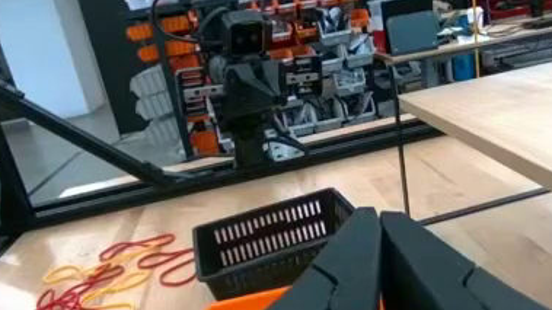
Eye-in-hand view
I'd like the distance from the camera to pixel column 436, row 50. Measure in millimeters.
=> Pixel column 436, row 50 sits about 2234 mm away.
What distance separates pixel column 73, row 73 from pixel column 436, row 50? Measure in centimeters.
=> They're about 297 cm apart.
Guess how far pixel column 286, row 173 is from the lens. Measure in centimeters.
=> The depth is 76 cm.
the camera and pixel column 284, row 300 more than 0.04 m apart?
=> yes
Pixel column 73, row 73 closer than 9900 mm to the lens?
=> yes
